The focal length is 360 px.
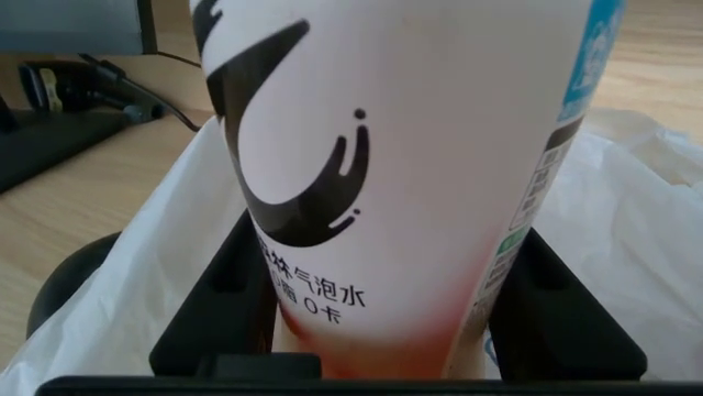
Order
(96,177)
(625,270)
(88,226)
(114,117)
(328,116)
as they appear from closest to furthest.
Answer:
1. (328,116)
2. (625,270)
3. (88,226)
4. (96,177)
5. (114,117)

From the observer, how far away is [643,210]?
6.78 inches

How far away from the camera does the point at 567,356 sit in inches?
2.61

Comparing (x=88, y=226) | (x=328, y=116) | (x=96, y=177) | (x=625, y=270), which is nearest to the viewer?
(x=328, y=116)

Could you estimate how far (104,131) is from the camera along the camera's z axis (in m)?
0.391

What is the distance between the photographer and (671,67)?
286 millimetres

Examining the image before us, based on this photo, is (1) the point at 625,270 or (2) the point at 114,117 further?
(2) the point at 114,117

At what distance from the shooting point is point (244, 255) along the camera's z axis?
9.3 centimetres

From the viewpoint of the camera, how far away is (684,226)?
0.161 meters

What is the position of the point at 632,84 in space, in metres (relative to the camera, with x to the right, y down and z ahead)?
(0.232, -0.095, 0.300)

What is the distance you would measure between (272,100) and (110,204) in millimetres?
296

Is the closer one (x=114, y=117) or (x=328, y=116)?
(x=328, y=116)

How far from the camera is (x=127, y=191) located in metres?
0.301

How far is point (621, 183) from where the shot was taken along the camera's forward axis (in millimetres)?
181

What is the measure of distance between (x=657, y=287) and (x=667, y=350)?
0.026 meters

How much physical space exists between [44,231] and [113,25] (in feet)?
0.512

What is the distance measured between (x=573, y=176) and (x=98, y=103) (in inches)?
20.62

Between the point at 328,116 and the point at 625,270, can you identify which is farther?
the point at 625,270

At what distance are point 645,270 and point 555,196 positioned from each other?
0.051 m

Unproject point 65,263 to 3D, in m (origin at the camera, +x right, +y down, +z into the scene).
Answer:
(-0.146, 0.033, 0.184)

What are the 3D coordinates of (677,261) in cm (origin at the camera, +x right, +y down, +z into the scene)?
(14.3, 2.7, 16.0)

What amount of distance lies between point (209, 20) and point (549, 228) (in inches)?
7.67

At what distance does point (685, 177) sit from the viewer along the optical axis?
0.569 feet
